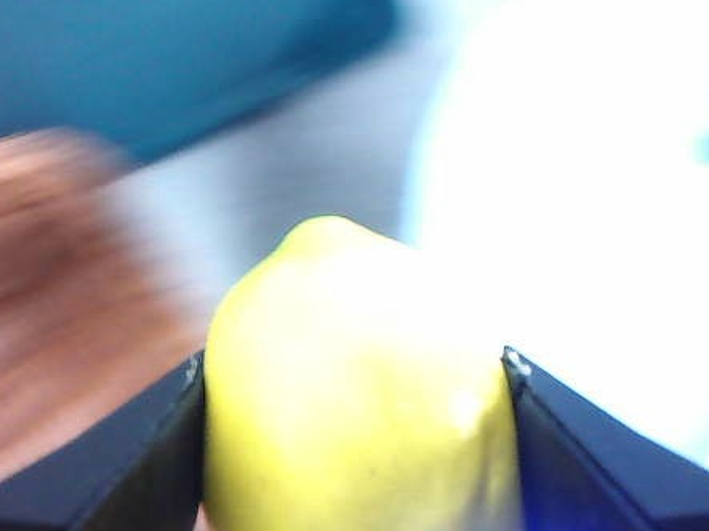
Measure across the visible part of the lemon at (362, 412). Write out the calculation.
Real size ≈ 4.8 cm
Endpoints: (207, 412), (511, 412)
Size in pixels = 511 - 207 = 304 px
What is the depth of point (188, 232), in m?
0.32
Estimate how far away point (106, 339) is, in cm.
27.0
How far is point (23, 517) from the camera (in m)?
0.08
